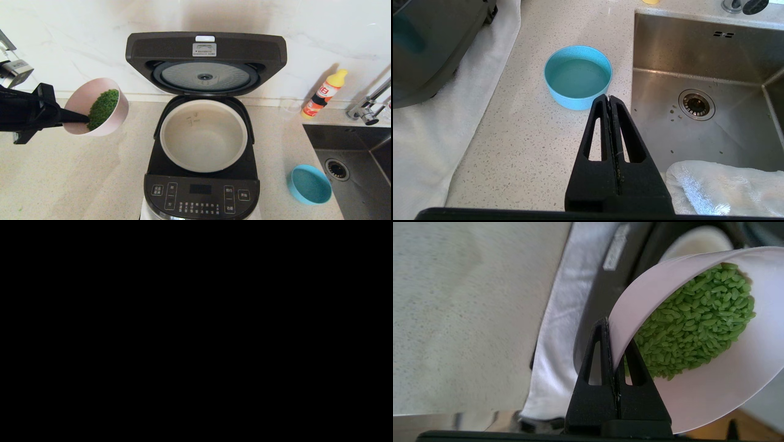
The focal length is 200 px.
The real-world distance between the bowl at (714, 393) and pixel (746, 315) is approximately 5.9 centimetres.
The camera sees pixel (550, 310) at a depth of 38.2 centimetres.
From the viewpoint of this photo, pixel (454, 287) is 29.8 centimetres away.
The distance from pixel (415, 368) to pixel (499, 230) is 24.9 centimetres.
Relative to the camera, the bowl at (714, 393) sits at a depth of 14.6 centimetres.
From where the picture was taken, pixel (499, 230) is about 30.9 centimetres away.
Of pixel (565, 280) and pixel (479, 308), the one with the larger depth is pixel (565, 280).
